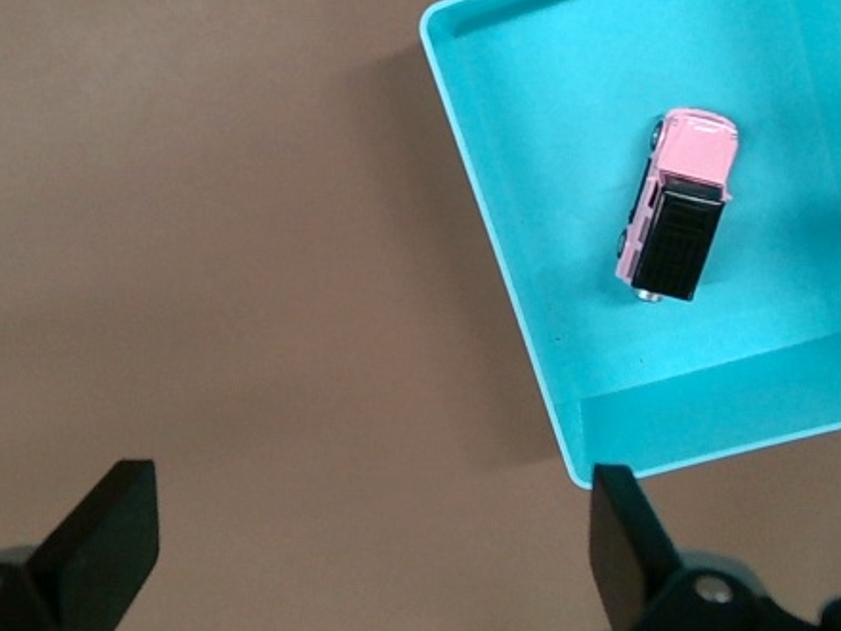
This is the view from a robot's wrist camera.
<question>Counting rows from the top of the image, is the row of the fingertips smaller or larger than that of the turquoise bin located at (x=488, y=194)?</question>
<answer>Larger.</answer>
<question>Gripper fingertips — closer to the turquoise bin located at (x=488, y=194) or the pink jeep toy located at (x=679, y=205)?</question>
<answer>The turquoise bin.</answer>
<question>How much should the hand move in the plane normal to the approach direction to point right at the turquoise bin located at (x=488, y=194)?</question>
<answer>Right by 2.0 inches, up by 1.4 inches.</answer>
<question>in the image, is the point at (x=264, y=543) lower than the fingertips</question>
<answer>Yes.</answer>
